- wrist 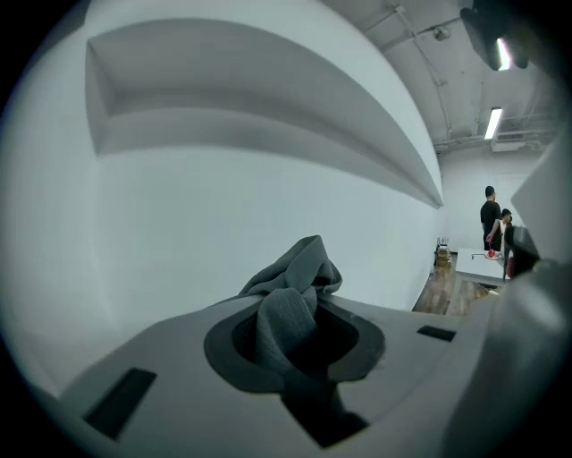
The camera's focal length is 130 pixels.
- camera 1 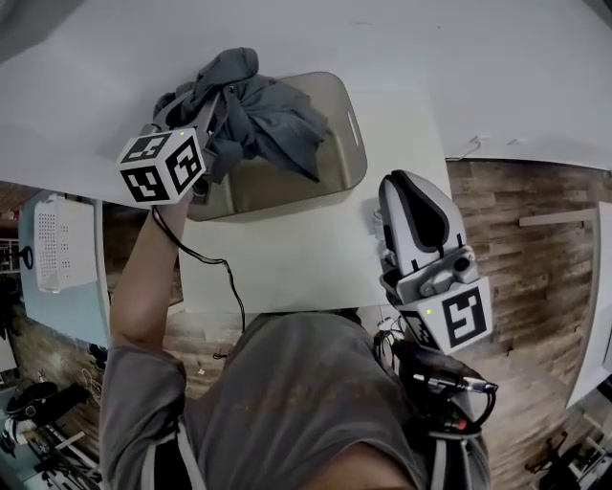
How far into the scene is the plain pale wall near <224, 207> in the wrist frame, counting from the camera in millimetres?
224 mm.

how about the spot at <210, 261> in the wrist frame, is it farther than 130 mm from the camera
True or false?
True.

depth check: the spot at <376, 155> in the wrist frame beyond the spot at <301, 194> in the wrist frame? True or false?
True.

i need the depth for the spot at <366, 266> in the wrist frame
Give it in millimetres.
449 mm.

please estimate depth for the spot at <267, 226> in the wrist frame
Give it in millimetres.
263 mm.

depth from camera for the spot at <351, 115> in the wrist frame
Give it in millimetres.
293 mm.

